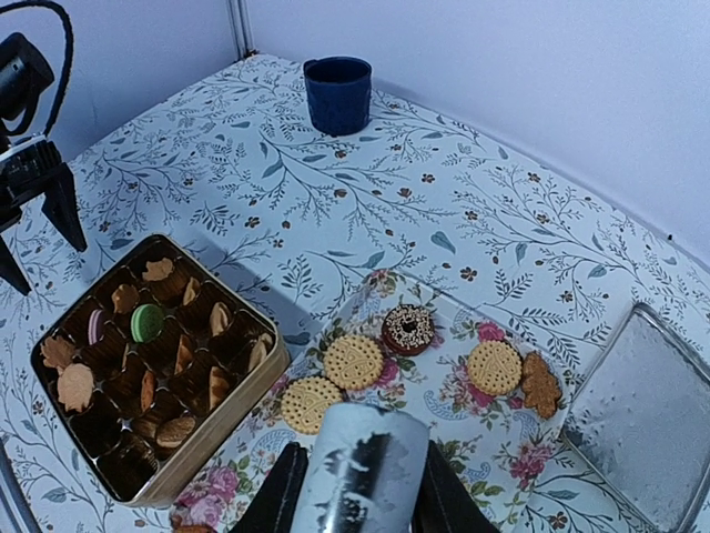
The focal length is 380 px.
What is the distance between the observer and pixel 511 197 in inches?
16.79

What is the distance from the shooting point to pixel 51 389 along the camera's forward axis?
0.232 m

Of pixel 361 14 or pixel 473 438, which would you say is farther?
pixel 361 14

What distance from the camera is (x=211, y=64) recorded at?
2.316 ft

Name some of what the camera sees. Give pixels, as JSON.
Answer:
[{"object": "clear plastic box", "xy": [643, 411]}, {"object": "chocolate ring", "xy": [408, 329]}]

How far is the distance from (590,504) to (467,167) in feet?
1.311

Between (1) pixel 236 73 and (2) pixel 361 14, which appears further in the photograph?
(1) pixel 236 73

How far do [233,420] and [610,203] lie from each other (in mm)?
534

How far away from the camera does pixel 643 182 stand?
39.8cm

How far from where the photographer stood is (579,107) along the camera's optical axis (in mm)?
402

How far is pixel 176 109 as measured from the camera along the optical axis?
57.1 cm

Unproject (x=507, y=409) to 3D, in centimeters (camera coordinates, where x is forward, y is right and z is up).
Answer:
(27.7, 12.4, -11.8)

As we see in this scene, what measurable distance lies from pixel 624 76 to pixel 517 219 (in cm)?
23.1

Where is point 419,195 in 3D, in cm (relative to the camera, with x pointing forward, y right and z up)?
(42.7, 7.3, 7.8)

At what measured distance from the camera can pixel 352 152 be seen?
47.6 centimetres

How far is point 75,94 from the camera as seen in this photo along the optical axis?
500mm

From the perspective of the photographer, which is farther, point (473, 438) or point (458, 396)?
point (458, 396)

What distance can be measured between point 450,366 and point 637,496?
8.42 inches
